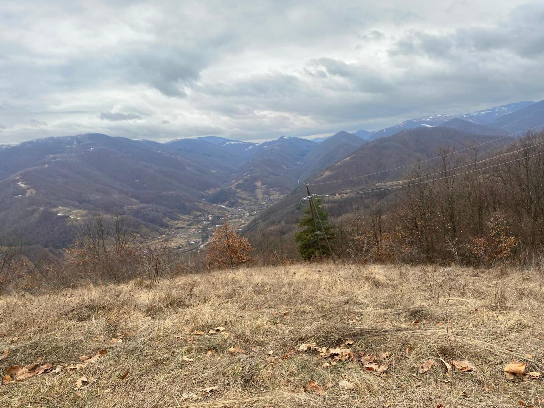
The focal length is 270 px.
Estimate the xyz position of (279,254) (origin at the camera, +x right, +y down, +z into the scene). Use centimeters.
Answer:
(81, 551, 2940)

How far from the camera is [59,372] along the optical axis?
3.20 meters

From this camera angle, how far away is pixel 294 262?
20084 millimetres

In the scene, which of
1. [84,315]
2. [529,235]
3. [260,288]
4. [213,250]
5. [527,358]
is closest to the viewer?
[527,358]

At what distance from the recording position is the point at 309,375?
9.83 feet

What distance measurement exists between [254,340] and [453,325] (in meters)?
2.85

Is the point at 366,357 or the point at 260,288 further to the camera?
the point at 260,288

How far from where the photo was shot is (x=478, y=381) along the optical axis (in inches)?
104

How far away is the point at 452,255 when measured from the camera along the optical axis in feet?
81.5

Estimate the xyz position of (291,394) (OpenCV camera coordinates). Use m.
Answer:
(0.18, 1.83, 2.61)

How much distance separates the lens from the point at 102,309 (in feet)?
17.4

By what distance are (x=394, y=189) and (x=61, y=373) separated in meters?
49.4

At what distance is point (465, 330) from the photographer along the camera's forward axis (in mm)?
3615

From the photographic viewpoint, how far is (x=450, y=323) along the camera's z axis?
4020 mm

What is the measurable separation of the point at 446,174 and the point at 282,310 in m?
32.2

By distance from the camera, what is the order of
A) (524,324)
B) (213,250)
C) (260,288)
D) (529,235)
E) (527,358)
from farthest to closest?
(213,250), (529,235), (260,288), (524,324), (527,358)

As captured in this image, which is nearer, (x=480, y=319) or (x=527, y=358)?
(x=527, y=358)

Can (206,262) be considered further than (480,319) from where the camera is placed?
Yes

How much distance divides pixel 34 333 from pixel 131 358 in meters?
1.82

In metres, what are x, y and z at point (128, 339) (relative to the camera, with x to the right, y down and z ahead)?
(-2.15, 2.03, 4.08)

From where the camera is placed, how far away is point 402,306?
5007mm

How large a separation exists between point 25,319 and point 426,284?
27.2ft

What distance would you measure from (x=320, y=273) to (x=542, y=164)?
87.6 feet
